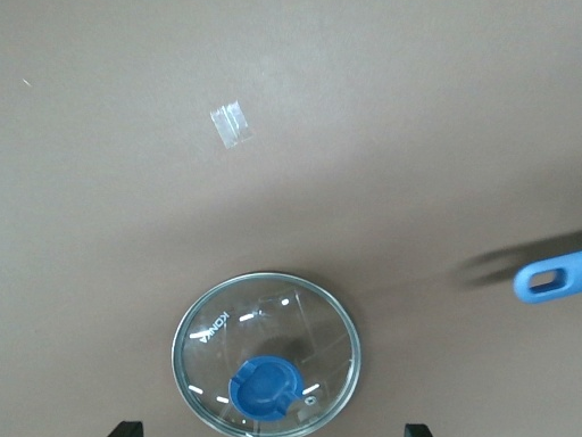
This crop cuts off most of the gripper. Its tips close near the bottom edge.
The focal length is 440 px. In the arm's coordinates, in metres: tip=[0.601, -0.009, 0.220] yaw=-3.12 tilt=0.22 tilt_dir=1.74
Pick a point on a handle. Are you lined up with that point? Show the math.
Handle: at (562, 277)
Where the gripper would land: (282, 258)
Offset right in the picture ≈ 0.199 m
Offset up in the picture ≈ 0.005 m (measured in the arm's xy plane; from this camera angle, the point appears below the landing spot)
Picture right, in the arm's axes = (cos(yaw), sin(yaw)) = (cos(-3.12), sin(-3.12)) = (-1.000, -0.022)
Picture up, in the arm's axes = (-sin(yaw), cos(yaw)) = (0.022, -1.000)
Move = offset right × picture right + offset up × picture up = 0.199 × (-1.000, -0.022) + 0.005 × (0.022, -1.000) = (-0.199, -0.009) m
Goal = tip + move = (0.601, -0.009) + (-0.199, -0.009) = (0.402, -0.018) m
Distance to move = √((-0.199)² + (-0.009)²) = 0.199 m
Lined up (within 0.02 m)? 0.199 ≥ 0.02, so no
